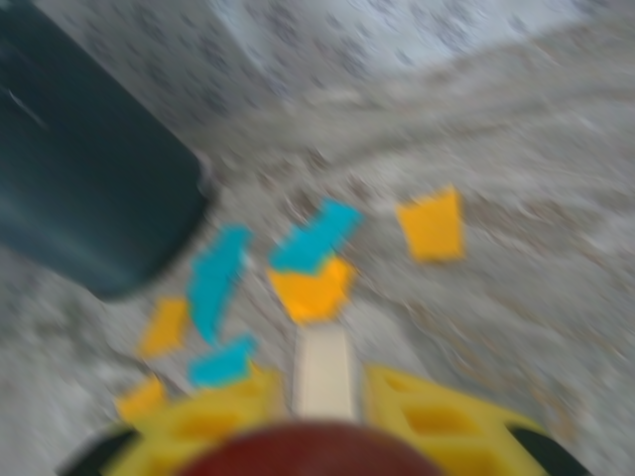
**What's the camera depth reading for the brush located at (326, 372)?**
approximately 0.091 m

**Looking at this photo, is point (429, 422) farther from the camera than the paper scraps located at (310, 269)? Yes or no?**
no

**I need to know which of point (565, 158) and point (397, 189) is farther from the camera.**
point (397, 189)

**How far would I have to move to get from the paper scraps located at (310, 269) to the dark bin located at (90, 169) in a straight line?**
approximately 0.238 m

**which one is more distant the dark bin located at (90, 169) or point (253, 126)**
point (253, 126)

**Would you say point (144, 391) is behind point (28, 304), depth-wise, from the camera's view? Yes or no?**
no

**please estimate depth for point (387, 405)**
approximately 0.071 m

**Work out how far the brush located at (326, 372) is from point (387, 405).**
approximately 0.023 m

